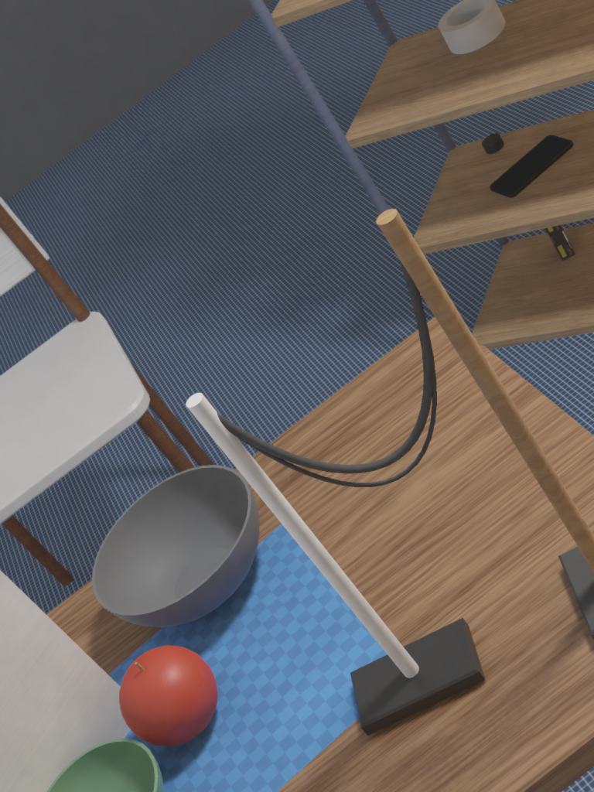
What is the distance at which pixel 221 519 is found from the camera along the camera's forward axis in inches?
50.85

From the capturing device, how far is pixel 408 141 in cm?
333.7

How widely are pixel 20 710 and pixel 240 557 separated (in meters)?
0.231

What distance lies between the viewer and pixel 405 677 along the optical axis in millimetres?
1025

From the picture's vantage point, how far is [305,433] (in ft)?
4.428

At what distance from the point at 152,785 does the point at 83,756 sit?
6.9 centimetres

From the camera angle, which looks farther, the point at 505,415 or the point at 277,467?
the point at 277,467

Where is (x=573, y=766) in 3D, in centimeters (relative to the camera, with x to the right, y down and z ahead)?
(19.6, 26.2, 92.6)

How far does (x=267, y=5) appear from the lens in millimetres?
4583

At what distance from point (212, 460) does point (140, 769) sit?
169.0 centimetres

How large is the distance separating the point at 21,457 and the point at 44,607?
1.923 feet

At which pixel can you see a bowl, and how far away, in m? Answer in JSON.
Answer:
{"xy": [179, 548], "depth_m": 1.302}

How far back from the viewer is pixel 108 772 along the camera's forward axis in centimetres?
111.9

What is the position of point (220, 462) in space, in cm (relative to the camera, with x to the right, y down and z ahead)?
(-16.1, 14.0, 276.3)

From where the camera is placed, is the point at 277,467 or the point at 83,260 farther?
the point at 83,260

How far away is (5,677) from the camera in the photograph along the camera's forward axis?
3.525ft

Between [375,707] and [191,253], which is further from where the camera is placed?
[191,253]

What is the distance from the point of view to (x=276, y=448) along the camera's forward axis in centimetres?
88.5
